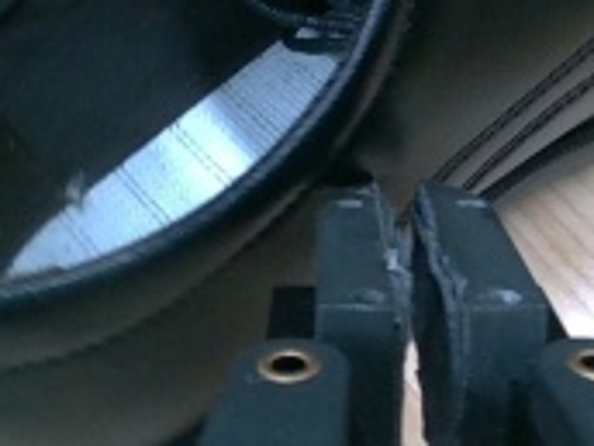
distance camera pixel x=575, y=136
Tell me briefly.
The depth of pixel x=575, y=136 is 15.1 cm.
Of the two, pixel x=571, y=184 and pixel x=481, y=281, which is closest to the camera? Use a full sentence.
Between pixel x=571, y=184 and pixel x=481, y=281, the one more in the foreground is pixel x=481, y=281.
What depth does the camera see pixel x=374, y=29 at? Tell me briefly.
Pixel x=374, y=29 is at a depth of 8.5 cm.
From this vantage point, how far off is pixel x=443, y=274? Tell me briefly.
The camera depth at pixel x=443, y=274 is 8.3 cm.
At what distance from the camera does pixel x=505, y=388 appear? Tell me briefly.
Pixel x=505, y=388 lies at roughly 7.7 cm from the camera.
